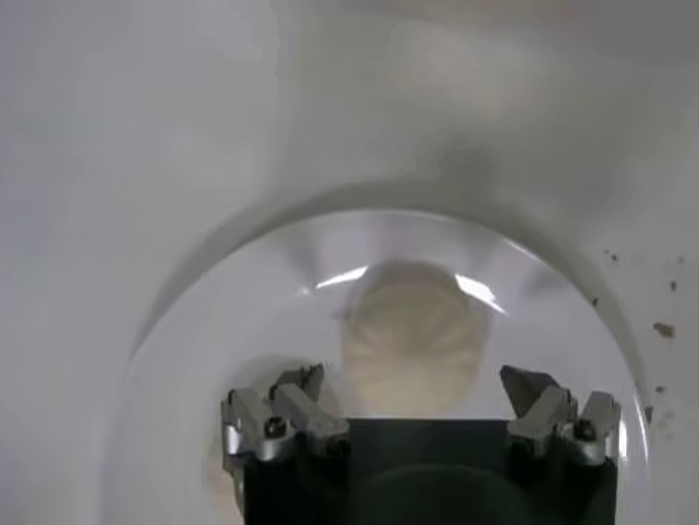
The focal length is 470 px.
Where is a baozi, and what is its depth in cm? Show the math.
Pixel: (411, 344)
Edge pixels: (341, 338), (485, 338)
Span in pixels = 485 − 341 = 144 px
True span ≈ 8.7 cm
Depth = focal length × true span / span in pixels = 470 × 8.7 / 144 = 28.4 cm
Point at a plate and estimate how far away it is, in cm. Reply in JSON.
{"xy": [217, 357], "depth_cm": 27.0}
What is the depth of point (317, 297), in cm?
27.4
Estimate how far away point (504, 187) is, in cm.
29.6
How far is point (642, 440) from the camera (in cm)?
27.8
